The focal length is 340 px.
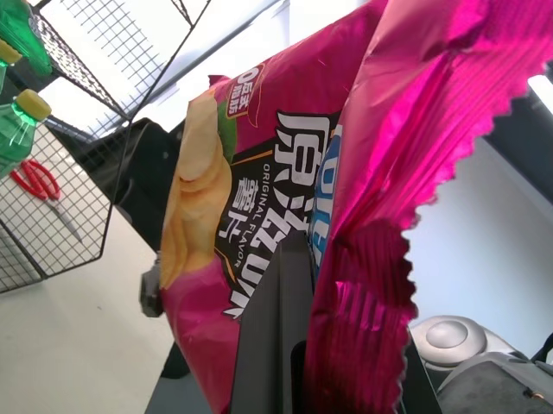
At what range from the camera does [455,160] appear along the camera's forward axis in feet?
0.171

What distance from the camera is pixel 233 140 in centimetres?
13.4

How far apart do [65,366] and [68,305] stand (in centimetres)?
8.9

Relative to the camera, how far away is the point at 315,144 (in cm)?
10.7

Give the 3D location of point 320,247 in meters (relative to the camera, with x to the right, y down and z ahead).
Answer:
(0.011, 0.009, 0.080)

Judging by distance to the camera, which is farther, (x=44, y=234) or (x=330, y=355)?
(x=44, y=234)

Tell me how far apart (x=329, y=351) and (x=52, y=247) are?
0.522 m

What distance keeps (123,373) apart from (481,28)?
484 mm

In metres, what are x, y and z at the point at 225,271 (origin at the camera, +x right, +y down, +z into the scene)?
(-0.019, 0.024, 0.131)

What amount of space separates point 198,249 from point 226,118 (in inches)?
2.28

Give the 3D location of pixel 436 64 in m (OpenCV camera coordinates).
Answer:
(0.027, -0.024, 0.056)

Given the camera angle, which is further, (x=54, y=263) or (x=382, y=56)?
(x=54, y=263)

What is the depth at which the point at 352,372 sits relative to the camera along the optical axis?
5.7 cm

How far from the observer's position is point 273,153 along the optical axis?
11.8 centimetres

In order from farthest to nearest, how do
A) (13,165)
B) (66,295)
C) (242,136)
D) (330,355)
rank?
(66,295), (13,165), (242,136), (330,355)

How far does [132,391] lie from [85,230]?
29.5 centimetres

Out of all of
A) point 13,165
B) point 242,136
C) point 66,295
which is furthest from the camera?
point 66,295

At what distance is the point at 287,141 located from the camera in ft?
0.373

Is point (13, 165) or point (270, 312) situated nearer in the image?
point (270, 312)

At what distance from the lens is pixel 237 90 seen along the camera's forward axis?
0.436ft

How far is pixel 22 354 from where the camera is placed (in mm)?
318

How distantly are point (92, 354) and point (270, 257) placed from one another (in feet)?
1.255

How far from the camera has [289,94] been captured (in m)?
0.111
